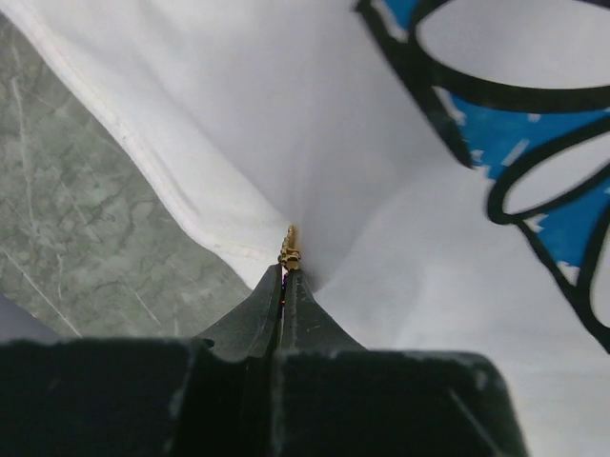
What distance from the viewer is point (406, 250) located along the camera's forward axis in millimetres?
177

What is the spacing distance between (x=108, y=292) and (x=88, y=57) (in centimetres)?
14.7

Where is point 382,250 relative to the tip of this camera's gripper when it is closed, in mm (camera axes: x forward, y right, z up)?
(31, 44, 8)

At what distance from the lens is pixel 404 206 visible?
0.163 meters

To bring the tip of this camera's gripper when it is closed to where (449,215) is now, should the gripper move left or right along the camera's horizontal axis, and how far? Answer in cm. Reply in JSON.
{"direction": "right", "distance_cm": 6.9}

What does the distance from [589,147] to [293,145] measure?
0.364ft

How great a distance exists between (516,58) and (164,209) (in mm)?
162

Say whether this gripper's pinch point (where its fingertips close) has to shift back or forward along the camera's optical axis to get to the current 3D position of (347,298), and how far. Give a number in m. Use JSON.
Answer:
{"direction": "forward", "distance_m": 0.054}

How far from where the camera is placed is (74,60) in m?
0.150

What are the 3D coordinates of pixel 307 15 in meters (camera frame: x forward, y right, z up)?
(0.123, 0.001, 0.072)

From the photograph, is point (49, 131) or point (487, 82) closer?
point (487, 82)

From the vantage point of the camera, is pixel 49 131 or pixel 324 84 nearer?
pixel 324 84

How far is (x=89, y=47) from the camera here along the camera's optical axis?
145 millimetres

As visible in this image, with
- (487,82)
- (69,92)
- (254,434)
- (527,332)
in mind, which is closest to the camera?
(254,434)

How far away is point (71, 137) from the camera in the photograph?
17.1cm

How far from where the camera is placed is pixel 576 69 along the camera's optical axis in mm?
120

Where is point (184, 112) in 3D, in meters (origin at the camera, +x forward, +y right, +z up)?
(0.156, -0.050, 0.050)

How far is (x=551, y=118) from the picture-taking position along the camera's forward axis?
0.131 meters

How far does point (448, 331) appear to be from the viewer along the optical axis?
0.203m

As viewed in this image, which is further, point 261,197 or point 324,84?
point 261,197

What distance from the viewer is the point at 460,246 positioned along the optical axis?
17.0 centimetres

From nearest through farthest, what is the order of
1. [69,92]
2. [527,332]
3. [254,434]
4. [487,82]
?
[254,434] < [487,82] < [69,92] < [527,332]

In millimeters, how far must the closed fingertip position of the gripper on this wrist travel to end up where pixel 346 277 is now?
53

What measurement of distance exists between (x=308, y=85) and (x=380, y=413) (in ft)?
0.422

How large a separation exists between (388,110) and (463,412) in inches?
4.95

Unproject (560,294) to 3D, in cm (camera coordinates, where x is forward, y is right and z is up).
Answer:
(17.6, 12.2, -3.0)

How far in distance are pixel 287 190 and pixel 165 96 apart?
6.4cm
